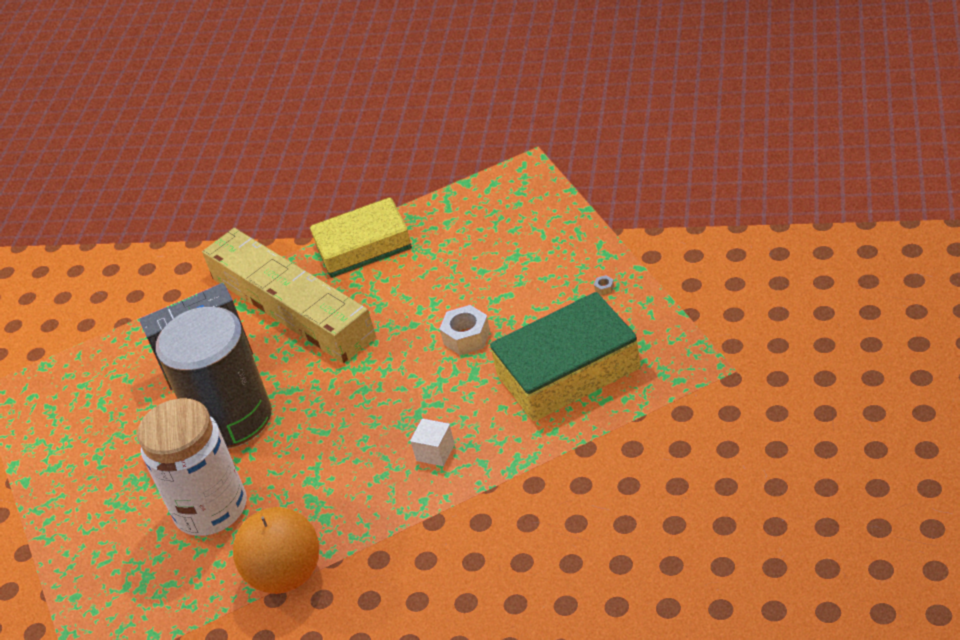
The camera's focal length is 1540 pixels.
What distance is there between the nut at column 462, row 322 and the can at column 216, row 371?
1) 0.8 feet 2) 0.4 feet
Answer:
1) 0.8 feet
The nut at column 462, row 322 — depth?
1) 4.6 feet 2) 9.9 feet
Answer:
1) 4.6 feet
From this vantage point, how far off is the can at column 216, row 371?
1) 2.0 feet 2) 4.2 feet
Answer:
2) 4.2 feet
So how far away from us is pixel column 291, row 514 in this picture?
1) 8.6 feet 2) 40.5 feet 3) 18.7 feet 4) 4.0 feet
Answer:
4) 4.0 feet
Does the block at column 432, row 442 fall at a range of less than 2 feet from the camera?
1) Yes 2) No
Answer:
2) No
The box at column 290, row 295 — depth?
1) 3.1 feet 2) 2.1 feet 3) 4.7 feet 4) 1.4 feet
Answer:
3) 4.7 feet
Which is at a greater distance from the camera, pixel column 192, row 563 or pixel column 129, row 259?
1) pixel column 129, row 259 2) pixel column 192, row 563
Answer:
1) pixel column 129, row 259
